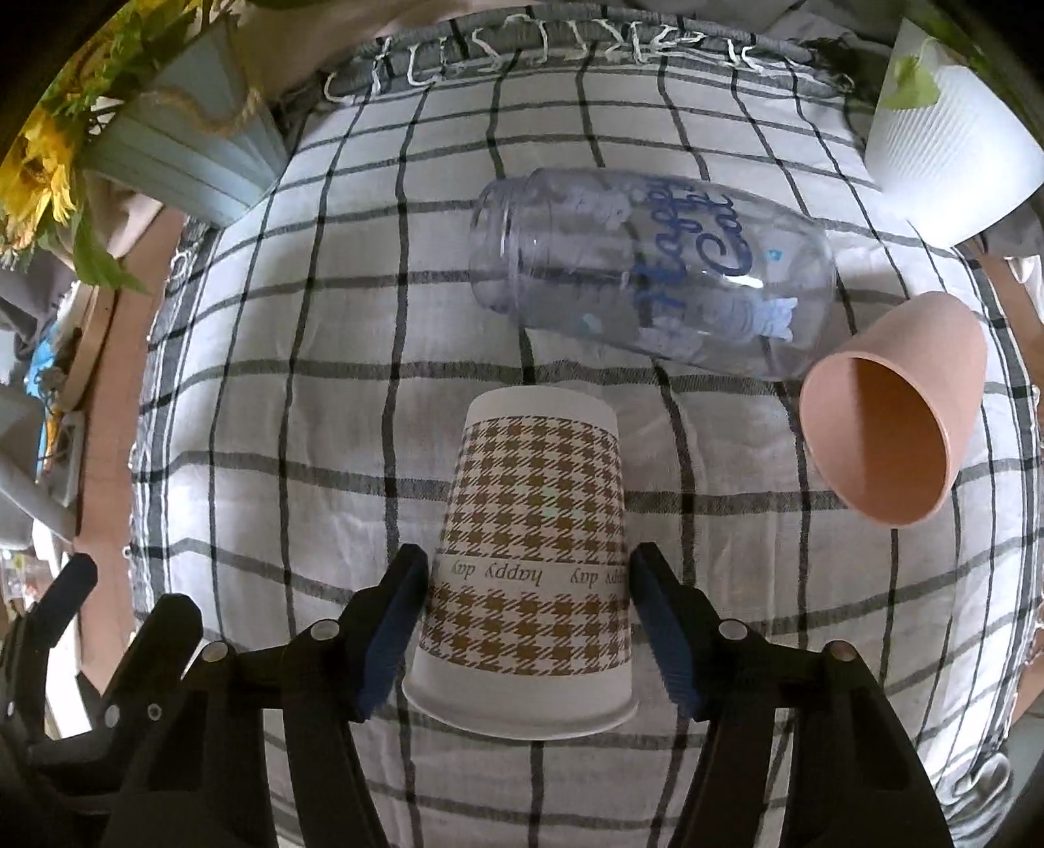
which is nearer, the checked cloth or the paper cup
the paper cup
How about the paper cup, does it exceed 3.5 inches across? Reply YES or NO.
NO
